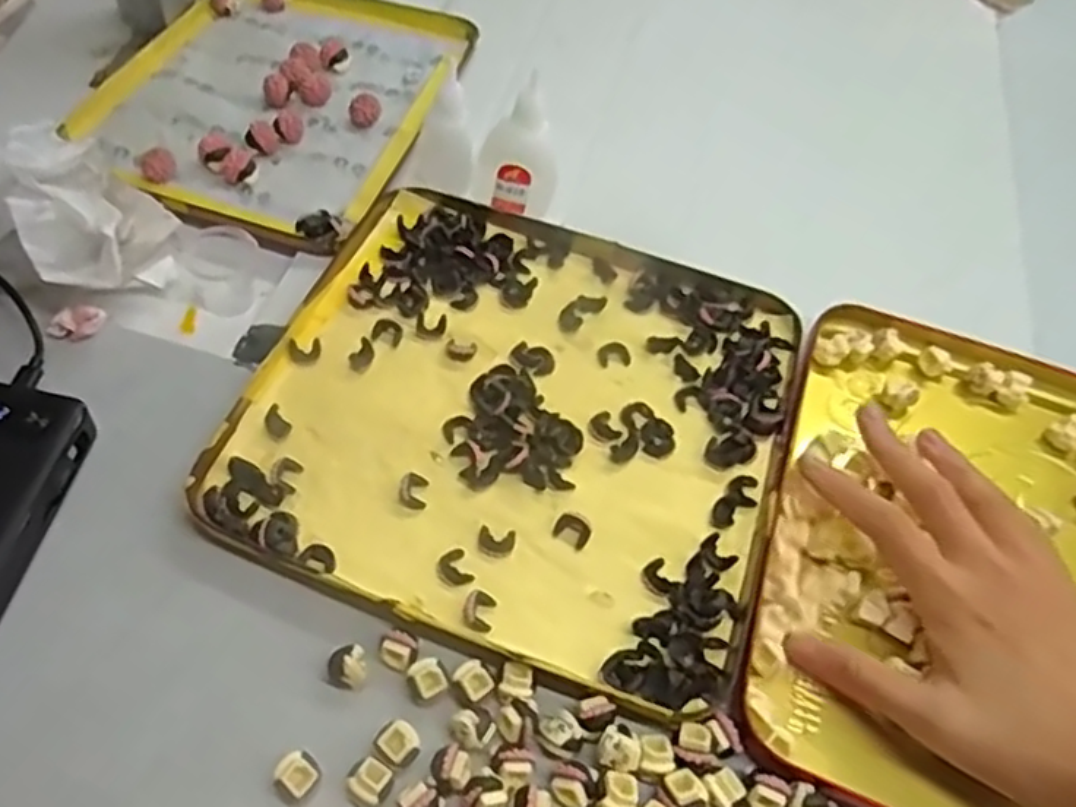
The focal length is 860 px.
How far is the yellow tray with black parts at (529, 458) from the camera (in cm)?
41.7
